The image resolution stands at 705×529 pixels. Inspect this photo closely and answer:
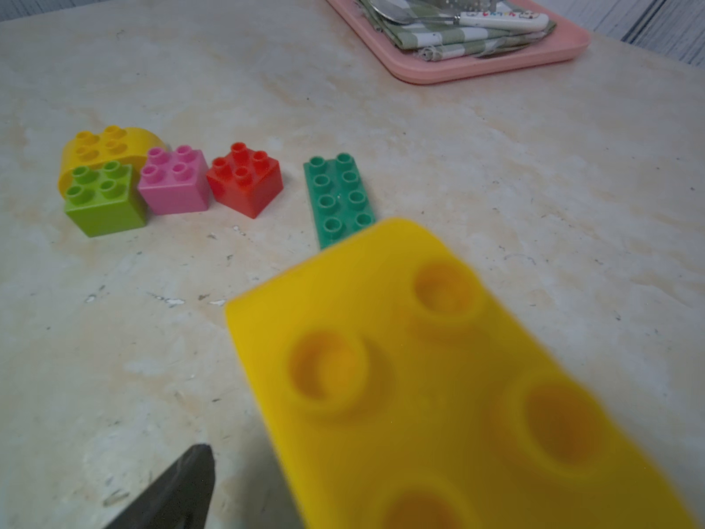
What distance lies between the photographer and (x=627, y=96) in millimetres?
263

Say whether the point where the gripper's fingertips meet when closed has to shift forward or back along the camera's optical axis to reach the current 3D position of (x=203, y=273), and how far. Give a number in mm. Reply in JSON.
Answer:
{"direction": "forward", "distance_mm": 60}

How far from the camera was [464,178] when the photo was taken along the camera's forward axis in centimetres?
19.8

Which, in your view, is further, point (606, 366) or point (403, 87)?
point (403, 87)

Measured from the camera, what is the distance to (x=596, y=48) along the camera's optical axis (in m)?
0.31

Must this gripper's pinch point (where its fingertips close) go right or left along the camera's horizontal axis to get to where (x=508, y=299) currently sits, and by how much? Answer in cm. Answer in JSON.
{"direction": "right", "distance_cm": 7.9}

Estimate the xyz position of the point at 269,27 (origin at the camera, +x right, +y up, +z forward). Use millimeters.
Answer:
(-90, 237, 330)

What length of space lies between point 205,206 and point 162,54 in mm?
220

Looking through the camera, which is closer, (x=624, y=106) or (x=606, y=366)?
(x=606, y=366)

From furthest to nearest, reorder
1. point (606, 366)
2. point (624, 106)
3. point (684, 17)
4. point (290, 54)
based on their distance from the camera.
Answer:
point (684, 17), point (290, 54), point (624, 106), point (606, 366)

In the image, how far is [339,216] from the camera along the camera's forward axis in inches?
6.01

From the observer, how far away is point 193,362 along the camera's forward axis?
126 millimetres

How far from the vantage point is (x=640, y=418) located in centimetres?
11.8

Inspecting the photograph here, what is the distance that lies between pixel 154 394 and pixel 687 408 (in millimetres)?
217

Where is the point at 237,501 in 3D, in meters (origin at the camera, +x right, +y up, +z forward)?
(-0.040, -0.077, 0.097)

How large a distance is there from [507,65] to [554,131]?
0.08 metres

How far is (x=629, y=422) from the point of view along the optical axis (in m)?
0.12

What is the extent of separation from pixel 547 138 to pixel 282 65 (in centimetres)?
23.1

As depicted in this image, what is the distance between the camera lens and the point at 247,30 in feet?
1.07

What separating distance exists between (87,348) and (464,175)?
0.22m

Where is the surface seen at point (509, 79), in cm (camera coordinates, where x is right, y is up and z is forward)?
(13.7, 15.1, 27.4)

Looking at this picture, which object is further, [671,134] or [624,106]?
[624,106]

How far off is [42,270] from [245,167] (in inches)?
4.65

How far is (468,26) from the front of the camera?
300 millimetres

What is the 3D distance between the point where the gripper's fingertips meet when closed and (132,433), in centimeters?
8.4

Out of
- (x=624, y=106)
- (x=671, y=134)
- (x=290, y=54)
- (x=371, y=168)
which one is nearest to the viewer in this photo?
(x=371, y=168)

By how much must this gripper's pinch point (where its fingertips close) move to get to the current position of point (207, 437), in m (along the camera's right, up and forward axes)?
(-0.053, -0.006, 0.016)
